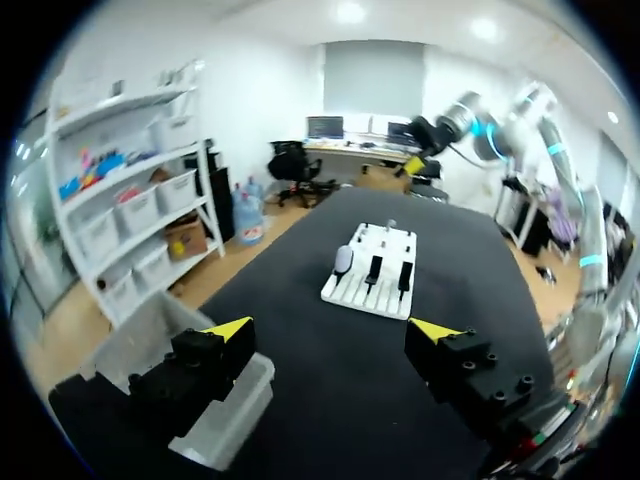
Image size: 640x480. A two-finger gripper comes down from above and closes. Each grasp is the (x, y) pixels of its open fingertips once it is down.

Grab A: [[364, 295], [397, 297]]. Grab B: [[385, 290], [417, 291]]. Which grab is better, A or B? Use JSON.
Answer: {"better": "B", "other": "finger_hits_object"}

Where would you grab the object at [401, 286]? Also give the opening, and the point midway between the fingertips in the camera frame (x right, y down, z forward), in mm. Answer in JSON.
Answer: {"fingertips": [[392, 282], [414, 286]], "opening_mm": 41, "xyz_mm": [135, 74, 365]}

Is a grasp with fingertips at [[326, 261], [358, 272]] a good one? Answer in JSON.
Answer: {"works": true}

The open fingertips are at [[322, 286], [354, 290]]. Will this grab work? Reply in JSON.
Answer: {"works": false, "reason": "misses"}

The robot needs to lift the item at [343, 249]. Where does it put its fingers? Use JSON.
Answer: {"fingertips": [[330, 263], [354, 269]]}

